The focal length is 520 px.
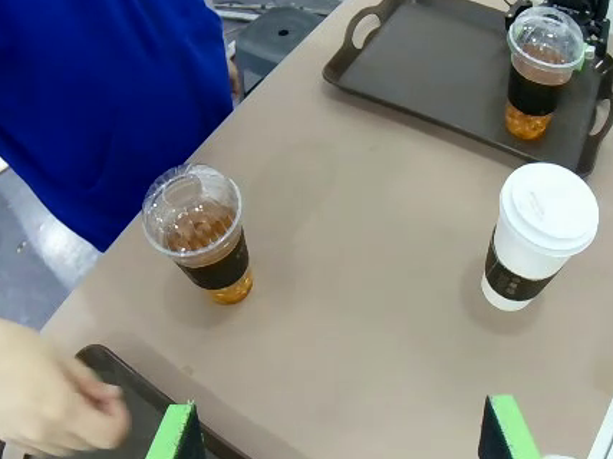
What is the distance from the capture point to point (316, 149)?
2.195 feet

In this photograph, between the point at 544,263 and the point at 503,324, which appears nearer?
the point at 544,263

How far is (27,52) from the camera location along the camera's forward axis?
1.633 ft

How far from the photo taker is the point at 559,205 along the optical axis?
39.8 centimetres

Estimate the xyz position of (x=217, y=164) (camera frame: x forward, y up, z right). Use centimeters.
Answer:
(67.5, 8.6, -11.7)

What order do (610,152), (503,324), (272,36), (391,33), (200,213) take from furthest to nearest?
(272,36), (391,33), (610,152), (503,324), (200,213)

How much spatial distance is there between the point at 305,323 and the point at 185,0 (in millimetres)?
445

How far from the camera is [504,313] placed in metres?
0.53

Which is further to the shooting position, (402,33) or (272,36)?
(272,36)

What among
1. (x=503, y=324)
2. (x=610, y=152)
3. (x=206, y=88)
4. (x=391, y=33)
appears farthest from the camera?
(x=391, y=33)

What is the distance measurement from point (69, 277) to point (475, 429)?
1530mm

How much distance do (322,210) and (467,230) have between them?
0.17 metres

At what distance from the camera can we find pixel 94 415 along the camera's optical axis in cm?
34.8

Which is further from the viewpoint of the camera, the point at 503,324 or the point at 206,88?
the point at 206,88

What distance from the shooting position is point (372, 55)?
75.4 centimetres

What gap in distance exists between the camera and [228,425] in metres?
0.49

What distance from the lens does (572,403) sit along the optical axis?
46.8 cm

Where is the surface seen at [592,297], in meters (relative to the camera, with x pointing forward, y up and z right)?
(0.525, -0.075, 0.323)

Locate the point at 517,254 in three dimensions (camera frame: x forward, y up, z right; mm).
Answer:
(424, -21, 182)

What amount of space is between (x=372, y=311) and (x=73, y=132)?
1.395 ft

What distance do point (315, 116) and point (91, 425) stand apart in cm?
49.5

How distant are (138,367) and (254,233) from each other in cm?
20.6

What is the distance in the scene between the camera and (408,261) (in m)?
0.57
